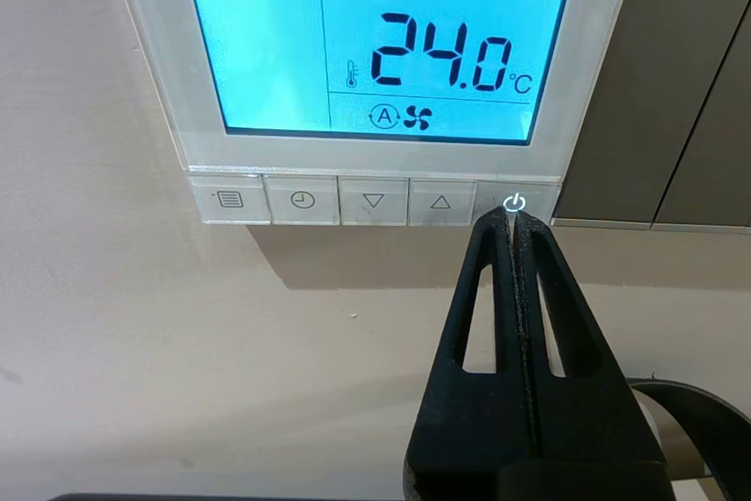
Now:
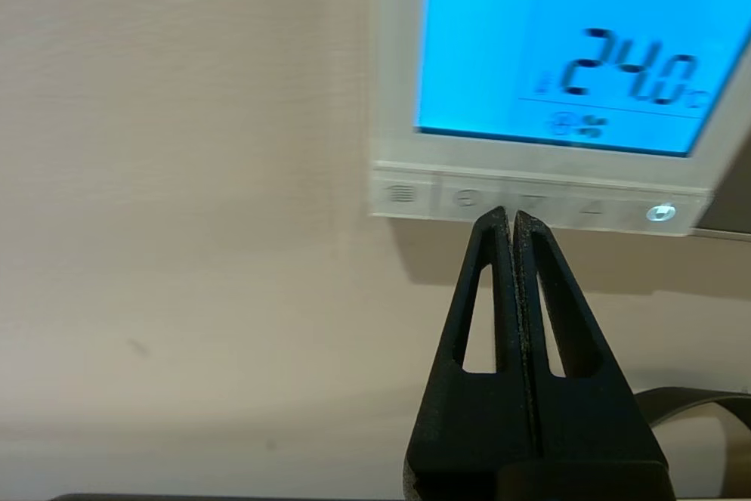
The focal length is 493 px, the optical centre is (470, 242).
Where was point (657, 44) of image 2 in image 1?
[463, 27]
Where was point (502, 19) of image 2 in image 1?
[284, 6]
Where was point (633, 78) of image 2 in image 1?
[447, 64]
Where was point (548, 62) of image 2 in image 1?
[349, 52]
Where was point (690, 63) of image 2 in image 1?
[505, 45]
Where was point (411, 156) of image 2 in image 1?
[227, 159]
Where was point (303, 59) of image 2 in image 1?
[101, 59]
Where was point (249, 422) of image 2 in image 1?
[151, 443]
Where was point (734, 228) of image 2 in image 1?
[598, 216]
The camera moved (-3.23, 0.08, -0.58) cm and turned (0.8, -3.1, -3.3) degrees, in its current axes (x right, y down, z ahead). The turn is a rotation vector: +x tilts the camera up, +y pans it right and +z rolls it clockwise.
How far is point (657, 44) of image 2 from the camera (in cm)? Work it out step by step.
In image 1: (463, 27)
Lens distortion: small
Corrected for the turn = (463, 27) rotated by (-0.8, 3.1, 3.3) degrees = (502, 36)
Shift in x = 502 - 657 = -155 px
Pixels from centre = 502 - 470 = 32 px
Depth = (focal length * move right - pixels from centre * move ahead) / shift = (493 * (-3.23) - 32 * (-0.58)) / (-155) = (-1592.39 - (-18.56)) / (-155) = -1573.83 / (-155) = 10.2 cm
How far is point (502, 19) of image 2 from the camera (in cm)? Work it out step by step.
In image 1: (284, 6)
Lens distortion: small
Corrected for the turn = (284, 6) rotated by (-0.8, 3.1, 3.3) degrees = (328, 9)
Shift in x = 328 - 502 = -174 px
Pixels from centre = 328 - 470 = -142 px
Depth = (focal length * move right - pixels from centre * move ahead) / shift = (493 * (-3.23) - (-142) * (-0.58)) / (-174) = (-1592.39 - 82.36) / (-174) = -1674.75 / (-174) = 9.6 cm
